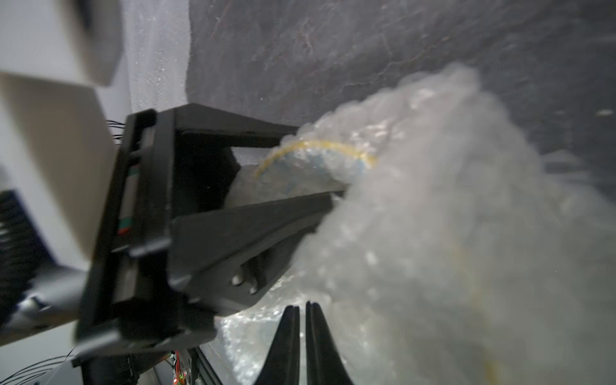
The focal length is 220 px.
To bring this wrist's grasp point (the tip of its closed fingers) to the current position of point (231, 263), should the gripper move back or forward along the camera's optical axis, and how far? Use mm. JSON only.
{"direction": "back", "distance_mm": 22}

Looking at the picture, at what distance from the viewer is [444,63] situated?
9.8 centimetres

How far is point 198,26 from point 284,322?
29.7 centimetres

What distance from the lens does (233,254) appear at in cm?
7.1

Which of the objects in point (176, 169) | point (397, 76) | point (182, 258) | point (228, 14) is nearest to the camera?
point (182, 258)

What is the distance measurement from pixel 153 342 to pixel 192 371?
40.4 centimetres

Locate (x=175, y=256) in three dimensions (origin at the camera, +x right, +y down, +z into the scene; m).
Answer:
(-0.039, 0.019, 0.067)

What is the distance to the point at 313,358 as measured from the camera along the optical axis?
0.215 feet

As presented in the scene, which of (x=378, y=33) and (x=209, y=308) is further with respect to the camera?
(x=378, y=33)

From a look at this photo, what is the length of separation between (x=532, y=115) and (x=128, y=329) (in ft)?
0.51

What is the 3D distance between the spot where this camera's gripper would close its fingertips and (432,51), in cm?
12.7

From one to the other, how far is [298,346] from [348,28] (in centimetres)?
15.1

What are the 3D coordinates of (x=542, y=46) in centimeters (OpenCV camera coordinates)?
(8.8, -5.0, 7.8)

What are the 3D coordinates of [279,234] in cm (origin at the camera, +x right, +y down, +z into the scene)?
(-0.8, 1.5, 8.2)

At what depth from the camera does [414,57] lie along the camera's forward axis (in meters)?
0.10

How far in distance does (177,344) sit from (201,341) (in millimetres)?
14

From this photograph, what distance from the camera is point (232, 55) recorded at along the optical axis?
206mm

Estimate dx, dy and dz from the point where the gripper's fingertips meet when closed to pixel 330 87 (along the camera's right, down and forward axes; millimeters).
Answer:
(18, -113, 43)

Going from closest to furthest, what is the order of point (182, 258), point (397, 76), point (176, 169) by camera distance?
point (182, 258) → point (176, 169) → point (397, 76)

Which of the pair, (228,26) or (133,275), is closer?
(133,275)

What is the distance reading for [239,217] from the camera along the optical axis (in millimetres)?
78

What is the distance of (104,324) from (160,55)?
14.75 inches

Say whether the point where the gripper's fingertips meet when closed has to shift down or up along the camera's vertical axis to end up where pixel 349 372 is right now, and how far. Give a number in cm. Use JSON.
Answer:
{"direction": "down", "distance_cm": 4.0}

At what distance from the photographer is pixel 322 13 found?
0.14m

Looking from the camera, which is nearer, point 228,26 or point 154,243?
point 154,243

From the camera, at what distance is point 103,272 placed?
0.07 metres

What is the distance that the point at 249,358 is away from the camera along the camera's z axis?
0.12m
